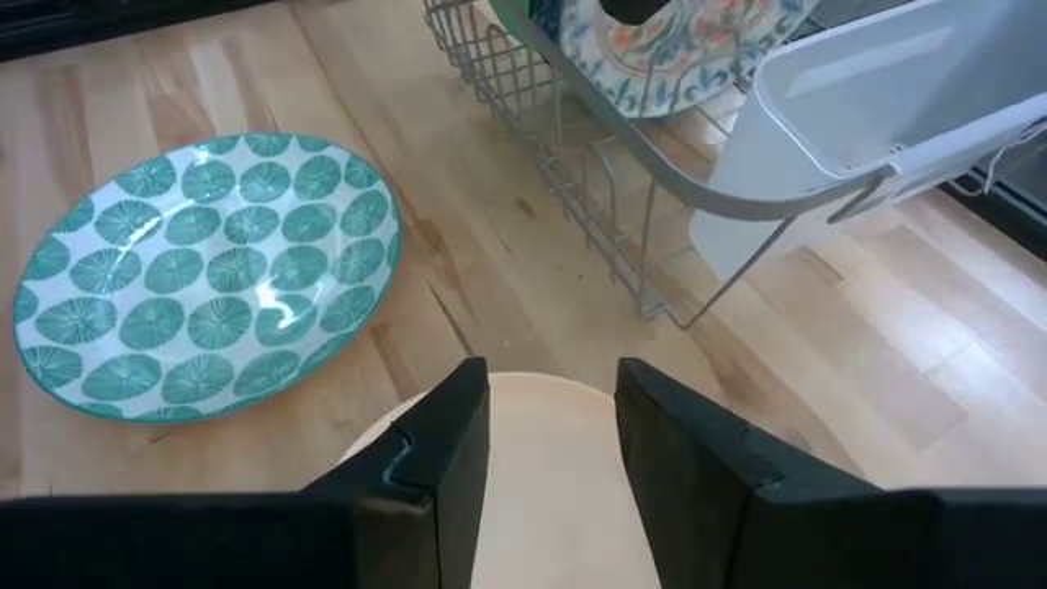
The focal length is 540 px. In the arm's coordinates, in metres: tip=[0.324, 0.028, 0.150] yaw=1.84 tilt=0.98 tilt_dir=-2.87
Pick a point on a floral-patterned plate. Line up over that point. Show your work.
Floral-patterned plate: pixel (205, 283)
Where the gripper would land: (548, 542)
Gap right in the picture ≈ -0.200 m
Gap up in the picture ≈ 0.138 m
Picture right, in the arm's axes = (cos(yaw), sin(yaw)) = (cos(1.84), sin(1.84)) = (-0.266, 0.964)
Picture up, in the arm's axes = (-sin(yaw), cos(yaw)) = (-0.964, -0.266)
Move = gap right × picture right + gap up × picture up = -0.200 × (-0.266, 0.964) + 0.138 × (-0.964, -0.266) = (-0.080, -0.230) m
Goal = tip + move = (0.324, 0.028) + (-0.080, -0.230) = (0.244, -0.202) m
Distance to move = √((-0.080)² + (-0.230)²) = 0.244 m
Lined up before the move (within 0.02 m)? 0.244 ≥ 0.02, so no
